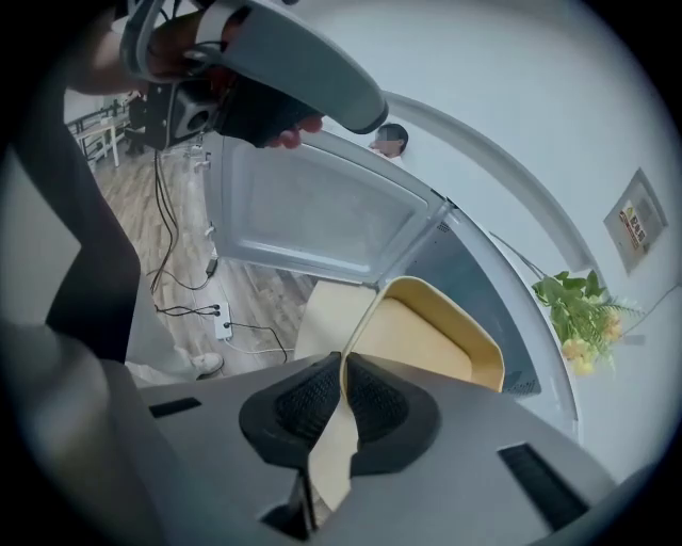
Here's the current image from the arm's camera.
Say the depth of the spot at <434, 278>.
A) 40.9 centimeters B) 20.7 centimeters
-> A
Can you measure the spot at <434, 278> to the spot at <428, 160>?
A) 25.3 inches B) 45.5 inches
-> B
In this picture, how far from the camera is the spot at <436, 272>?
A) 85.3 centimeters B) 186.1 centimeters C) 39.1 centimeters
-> C
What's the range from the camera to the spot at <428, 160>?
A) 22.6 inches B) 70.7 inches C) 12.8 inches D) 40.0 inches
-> D
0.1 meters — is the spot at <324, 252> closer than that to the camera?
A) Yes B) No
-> B
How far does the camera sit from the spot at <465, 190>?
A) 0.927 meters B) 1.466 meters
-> A
